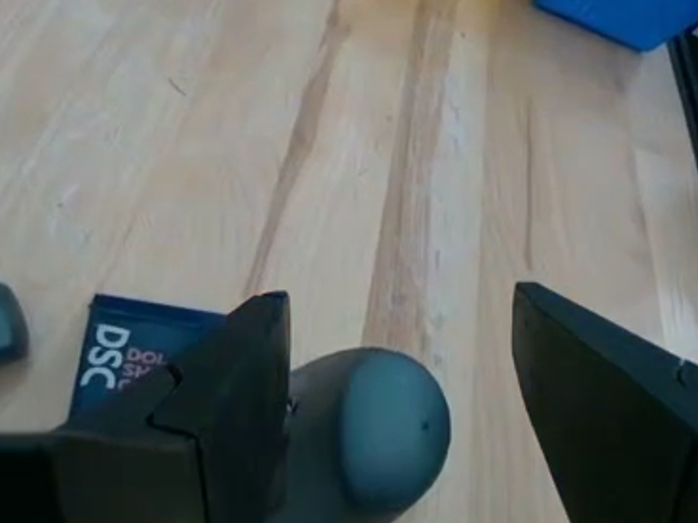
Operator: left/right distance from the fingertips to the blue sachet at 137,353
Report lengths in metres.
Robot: 0.076 m left
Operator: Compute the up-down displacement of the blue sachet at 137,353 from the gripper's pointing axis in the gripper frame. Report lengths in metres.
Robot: 0.060 m down
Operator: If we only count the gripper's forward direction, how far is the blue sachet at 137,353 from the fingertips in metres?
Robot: 0.073 m
